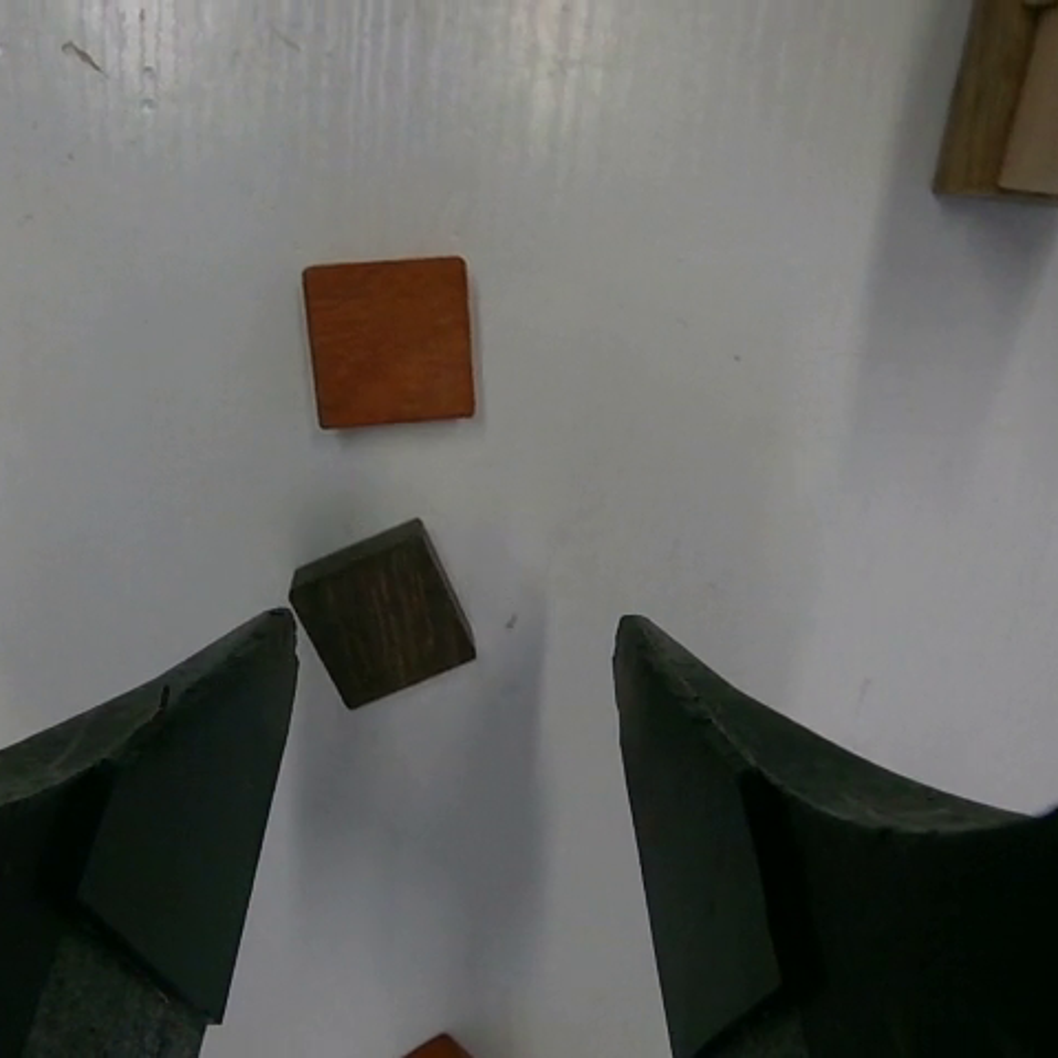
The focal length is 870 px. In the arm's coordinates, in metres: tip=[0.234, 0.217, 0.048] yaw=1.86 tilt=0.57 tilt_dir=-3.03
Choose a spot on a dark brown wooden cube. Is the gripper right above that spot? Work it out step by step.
Dark brown wooden cube: at (380, 611)
Where the gripper would land: (442, 573)
Error right in the picture ≈ -0.013 m
Error up in the picture ≈ -0.008 m
Picture right, in the arm's axes = (cos(yaw), sin(yaw)) = (cos(1.86), sin(1.86)) = (-0.285, 0.958)
Picture up, in the arm's axes = (-sin(yaw), cos(yaw)) = (-0.958, -0.285)
Move = error right · picture right + error up · picture up = -0.013 · (-0.285, 0.958) + (-0.008) · (-0.958, -0.285) = (0.011, -0.010) m
Target = tip + move = (0.234, 0.217) + (0.011, -0.010) = (0.245, 0.207) m
Length of the move = √(0.011² + (-0.010)²) = 0.015 m
Lined up (within 0.02 m)? 0.015 < 0.02, so yes
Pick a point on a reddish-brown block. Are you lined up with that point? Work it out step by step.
Reddish-brown block: at (389, 320)
Where the gripper would land: (442, 573)
Error right in the picture ≈ -0.009 m
Error up in the picture ≈ 0.051 m
Picture right, in the arm's axes = (cos(yaw), sin(yaw)) = (cos(1.86), sin(1.86)) = (-0.285, 0.958)
Picture up, in the arm's axes = (-sin(yaw), cos(yaw)) = (-0.958, -0.285)
Move = error right · picture right + error up · picture up = -0.009 · (-0.285, 0.958) + 0.051 · (-0.958, -0.285) = (-0.046, -0.023) m
Target = tip + move = (0.234, 0.217) + (-0.046, -0.023) = (0.188, 0.194) m
Length of the move = √((-0.046)² + (-0.023)²) = 0.051 m
Lined up (within 0.02 m)? 0.051 ≥ 0.02, so no
